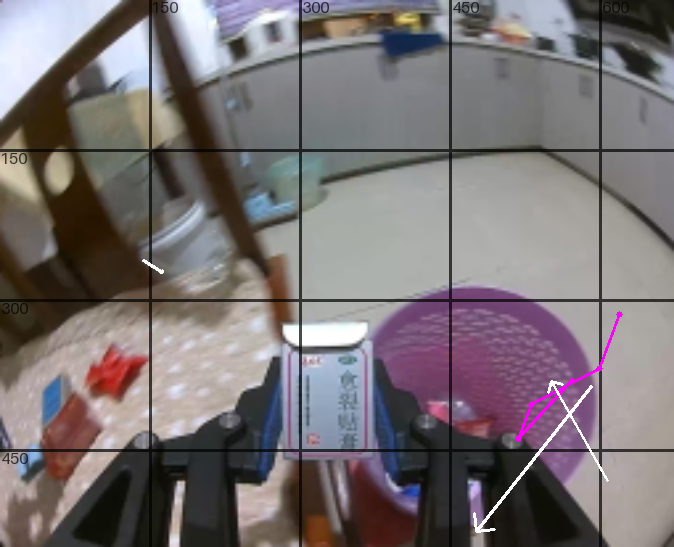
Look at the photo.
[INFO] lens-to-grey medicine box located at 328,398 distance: 10 centimetres
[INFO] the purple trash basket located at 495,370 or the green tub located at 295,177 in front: the purple trash basket
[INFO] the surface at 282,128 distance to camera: 126 centimetres
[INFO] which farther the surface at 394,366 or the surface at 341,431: the surface at 394,366
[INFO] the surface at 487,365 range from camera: 29 centimetres
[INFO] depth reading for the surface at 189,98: 19 centimetres
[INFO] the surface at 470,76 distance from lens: 121 centimetres
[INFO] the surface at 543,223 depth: 95 centimetres
